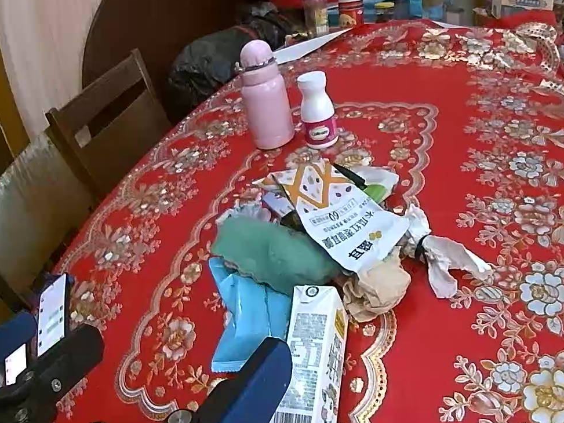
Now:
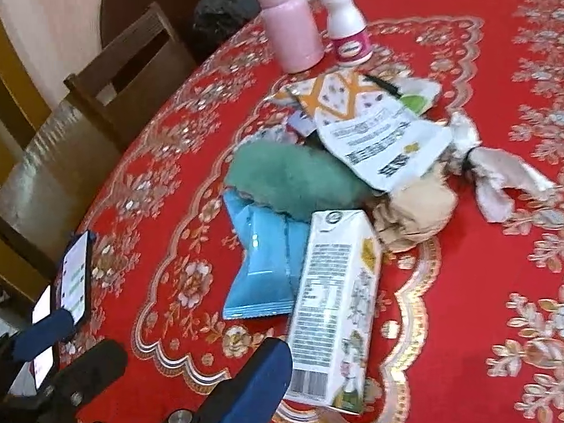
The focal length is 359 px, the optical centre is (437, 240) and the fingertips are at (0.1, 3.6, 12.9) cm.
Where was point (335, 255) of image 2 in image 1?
[314, 323]
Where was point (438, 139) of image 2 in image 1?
[396, 228]
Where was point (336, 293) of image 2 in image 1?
[316, 353]
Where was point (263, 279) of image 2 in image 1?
[248, 339]
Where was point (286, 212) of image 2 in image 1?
[266, 283]
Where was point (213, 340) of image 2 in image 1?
[197, 390]
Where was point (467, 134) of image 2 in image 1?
[420, 223]
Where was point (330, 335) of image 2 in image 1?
[312, 386]
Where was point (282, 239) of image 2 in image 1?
[263, 306]
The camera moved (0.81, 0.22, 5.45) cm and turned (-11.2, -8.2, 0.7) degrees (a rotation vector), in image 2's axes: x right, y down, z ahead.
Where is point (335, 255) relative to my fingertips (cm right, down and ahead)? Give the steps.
In image 1: (314, 323)
Lens distortion: too large to triangulate
Depth by eye ≈ 20.4 cm
Right of the camera ≈ -6.0 cm
Down from the camera ≈ 0.9 cm
From the fingertips = (right, down, depth) - fingertips = (-6.0, 0.9, 20.4) - (0.1, 3.6, 12.9) = (-6.1, -2.7, 7.5) cm
Between the fingers? no
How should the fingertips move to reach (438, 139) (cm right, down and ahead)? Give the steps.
In image 1: (396, 228)
Lens distortion: too large to triangulate
Depth by eye ≈ 25.6 cm
Right of the camera ≈ 0.1 cm
Down from the camera ≈ -7.4 cm
From the fingertips = (right, down, depth) - fingertips = (0.1, -7.4, 25.6) - (0.1, 3.6, 12.9) = (0.0, -11.0, 12.7) cm
Between the fingers? no
